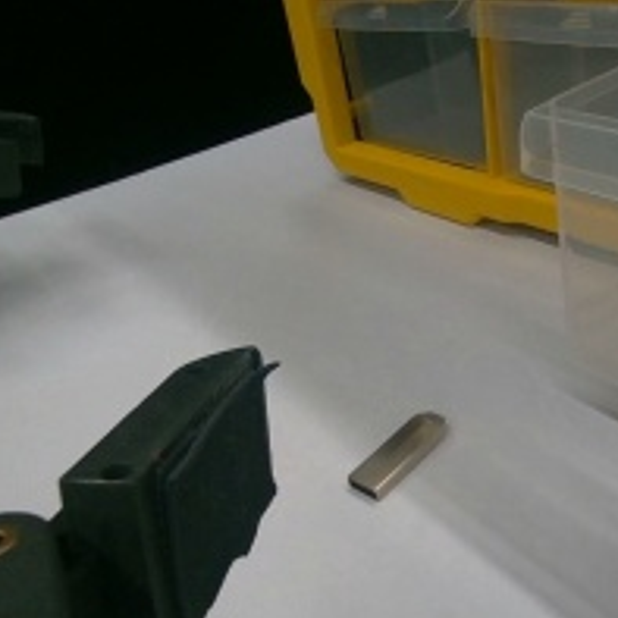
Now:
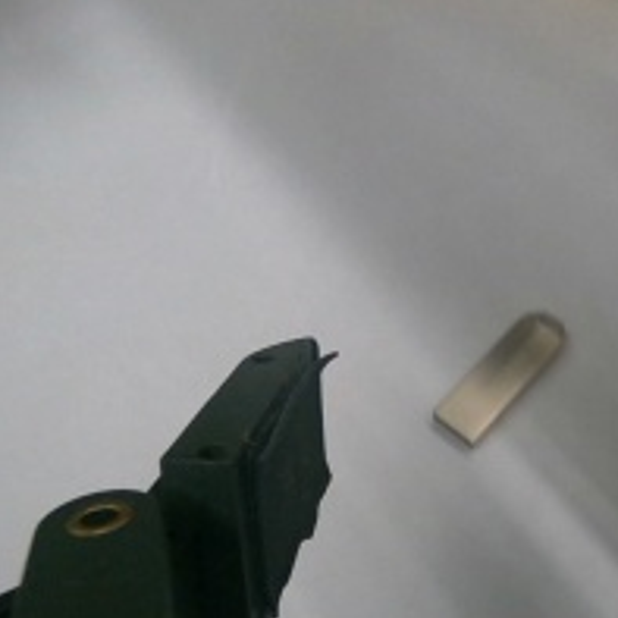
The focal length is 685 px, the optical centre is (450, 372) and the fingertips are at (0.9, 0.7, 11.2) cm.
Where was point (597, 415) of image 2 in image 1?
[472, 471]
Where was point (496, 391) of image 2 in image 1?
[395, 460]
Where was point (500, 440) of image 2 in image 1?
[400, 495]
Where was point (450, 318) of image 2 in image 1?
[359, 421]
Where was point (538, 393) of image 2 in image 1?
[428, 463]
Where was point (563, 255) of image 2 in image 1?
[445, 379]
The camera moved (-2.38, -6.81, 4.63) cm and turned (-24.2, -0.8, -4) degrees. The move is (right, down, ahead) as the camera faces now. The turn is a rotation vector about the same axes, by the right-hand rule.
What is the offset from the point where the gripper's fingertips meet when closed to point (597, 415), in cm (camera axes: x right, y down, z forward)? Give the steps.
Same point in image 1: (472, 471)
Lens distortion: small
With the camera's turn undone = (472, 471) rotated by (24.2, 0.8, 4) degrees = (486, 178)
Parallax in y = 178 − 415 = -237 px
Pixels from centre = 178 − 372 = -194 px
Depth = (focal length × move down − pixels from centre × move ahead) / parallax = (685 × (-6.81) − (-194) × 4.63) / (-237) = (-4664.85 − (-898.22)) / (-237) = -3766.63 / (-237) = 15.9 cm
Right of the camera = (x − centre x) × depth / focal length = (597 − 450) × 15.9 / 685 = 3.4 cm
Down from the camera = (y − centre y) × depth / focal length = (415 − 372) × 15.9 / 685 = 1.0 cm
Offset = (right, down, depth) − fingertips = (3.4, 1.0, 15.9) − (0.9, 0.7, 11.2) = (2.5, 0.3, 4.7) cm
Would the fingertips close on that exact spot? no
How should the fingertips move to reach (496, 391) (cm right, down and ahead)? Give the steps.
Same point in image 1: (395, 460)
Lens distortion: small
With the camera's turn undone = (395, 460) rotated by (24.2, 0.8, 4) degrees = (407, 160)
Parallax in y = 160 − 391 = -231 px
Pixels from centre = 160 − 372 = -212 px
Depth = (focal length × move down − pixels from centre × move ahead) / parallax = (685 × (-6.81) − (-212) × 4.63) / (-231) = (-4664.85 − (-981.56)) / (-231) = -3683.29 / (-231) = 15.9 cm
Right of the camera = (x − centre x) × depth / focal length = (496 − 450) × 15.9 / 685 = 1.1 cm
Down from the camera = (y − centre y) × depth / focal length = (391 − 372) × 15.9 / 685 = 0.4 cm
Offset = (right, down, depth) − fingertips = (1.1, 0.4, 15.9) − (0.9, 0.7, 11.2) = (0.2, -0.3, 4.7) cm
Would the fingertips close on that exact spot? no
